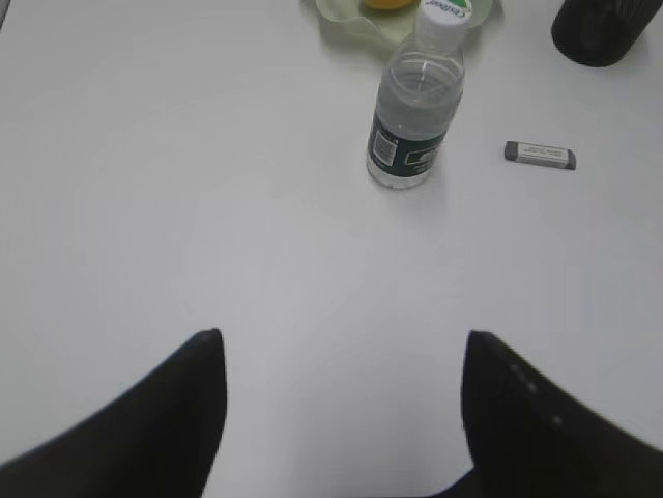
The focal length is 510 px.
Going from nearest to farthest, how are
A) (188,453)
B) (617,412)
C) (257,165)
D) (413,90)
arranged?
(188,453), (413,90), (617,412), (257,165)

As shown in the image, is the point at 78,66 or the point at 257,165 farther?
the point at 78,66

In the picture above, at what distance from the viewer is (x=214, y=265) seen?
407mm

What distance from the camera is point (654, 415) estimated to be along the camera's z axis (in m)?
0.371

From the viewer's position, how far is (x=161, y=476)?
82 millimetres

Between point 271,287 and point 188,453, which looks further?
point 271,287

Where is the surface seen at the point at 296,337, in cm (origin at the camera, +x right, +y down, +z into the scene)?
(-2.6, 8.1, 38.5)

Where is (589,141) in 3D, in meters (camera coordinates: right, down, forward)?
(0.237, -0.082, 0.471)

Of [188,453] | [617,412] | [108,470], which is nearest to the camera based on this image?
[108,470]

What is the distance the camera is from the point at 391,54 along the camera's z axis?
0.506 metres

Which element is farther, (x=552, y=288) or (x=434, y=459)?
(x=552, y=288)

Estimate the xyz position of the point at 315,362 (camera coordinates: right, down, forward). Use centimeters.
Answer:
(-1.2, 9.8, 37.8)

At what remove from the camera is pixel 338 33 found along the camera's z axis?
51.5cm

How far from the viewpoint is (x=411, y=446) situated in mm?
357

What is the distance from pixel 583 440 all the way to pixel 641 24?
20.08 inches

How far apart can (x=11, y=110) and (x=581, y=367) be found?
0.524 meters

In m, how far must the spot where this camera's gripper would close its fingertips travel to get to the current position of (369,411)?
0.264

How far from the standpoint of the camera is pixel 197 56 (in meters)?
0.496

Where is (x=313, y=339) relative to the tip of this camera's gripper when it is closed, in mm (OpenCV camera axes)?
(-16, 47, 265)

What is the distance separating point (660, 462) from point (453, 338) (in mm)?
327

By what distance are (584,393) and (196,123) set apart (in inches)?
15.18

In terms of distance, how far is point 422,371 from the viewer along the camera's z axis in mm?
378

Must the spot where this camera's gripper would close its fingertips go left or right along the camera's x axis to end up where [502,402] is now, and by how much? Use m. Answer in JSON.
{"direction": "right", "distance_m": 0.029}

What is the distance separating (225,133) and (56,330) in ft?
0.689

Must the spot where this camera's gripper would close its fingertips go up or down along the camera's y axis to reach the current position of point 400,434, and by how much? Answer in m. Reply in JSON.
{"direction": "down", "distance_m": 0.107}

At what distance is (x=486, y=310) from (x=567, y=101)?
231mm

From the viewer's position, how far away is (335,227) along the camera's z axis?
42.5 cm
